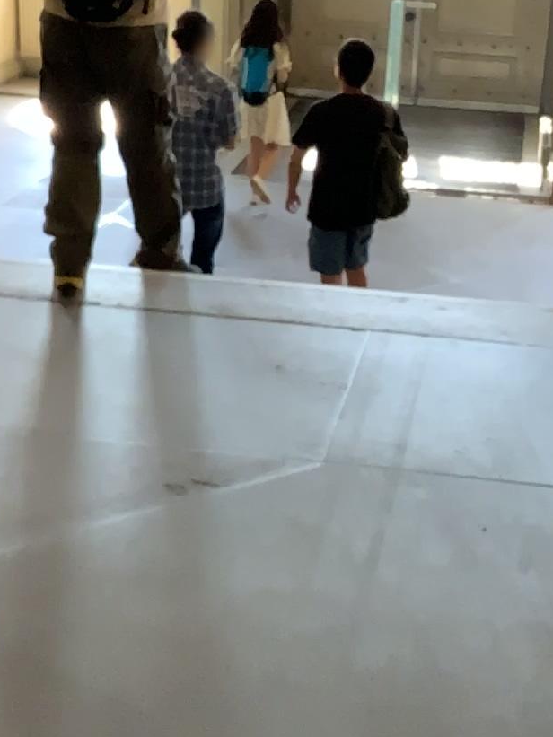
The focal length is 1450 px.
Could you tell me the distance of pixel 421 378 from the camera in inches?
161

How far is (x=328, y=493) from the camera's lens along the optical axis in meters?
3.40

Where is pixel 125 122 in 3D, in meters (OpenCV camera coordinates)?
(-0.50, -0.81, 4.76)

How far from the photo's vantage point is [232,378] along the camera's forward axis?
4.05 meters

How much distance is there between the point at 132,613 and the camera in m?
2.87

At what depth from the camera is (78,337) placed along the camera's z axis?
4.31m

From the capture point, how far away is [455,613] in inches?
114

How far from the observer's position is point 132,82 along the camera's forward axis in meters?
4.70

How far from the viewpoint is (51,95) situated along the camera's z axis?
4740 mm

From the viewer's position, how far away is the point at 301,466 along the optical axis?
11.6 feet
